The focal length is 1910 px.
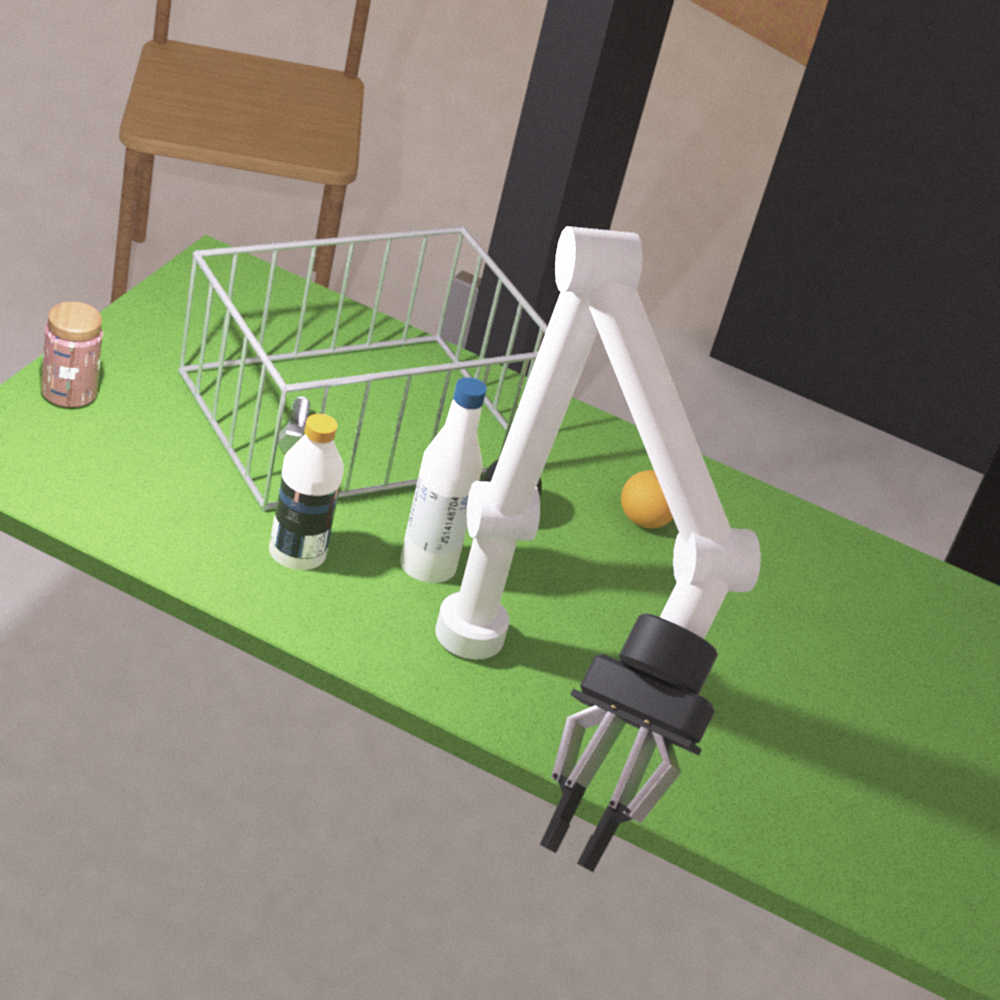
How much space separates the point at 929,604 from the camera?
212.3 centimetres

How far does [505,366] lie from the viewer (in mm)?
2186

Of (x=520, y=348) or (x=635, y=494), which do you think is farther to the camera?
(x=520, y=348)

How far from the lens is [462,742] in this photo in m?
1.816

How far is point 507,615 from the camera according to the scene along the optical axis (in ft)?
6.269

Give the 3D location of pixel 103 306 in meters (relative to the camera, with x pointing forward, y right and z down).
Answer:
(3.831, -0.795, -0.388)

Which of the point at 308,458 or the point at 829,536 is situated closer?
the point at 308,458

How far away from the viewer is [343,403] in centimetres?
218.7

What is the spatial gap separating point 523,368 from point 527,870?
1111 millimetres

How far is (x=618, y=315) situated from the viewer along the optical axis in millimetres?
1559

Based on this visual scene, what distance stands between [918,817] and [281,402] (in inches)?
29.51

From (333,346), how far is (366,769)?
0.970m

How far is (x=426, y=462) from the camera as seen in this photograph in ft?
6.240

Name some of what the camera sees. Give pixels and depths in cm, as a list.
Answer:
- jar (72, 354): 202.5 cm
- bolt (294, 425): 208.3 cm

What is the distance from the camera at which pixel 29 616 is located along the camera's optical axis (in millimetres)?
3112

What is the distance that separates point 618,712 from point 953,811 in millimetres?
469

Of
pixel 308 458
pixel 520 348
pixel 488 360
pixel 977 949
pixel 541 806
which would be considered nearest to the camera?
pixel 977 949

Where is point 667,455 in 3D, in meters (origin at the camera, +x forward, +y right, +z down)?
(1.579, 0.139, -0.037)
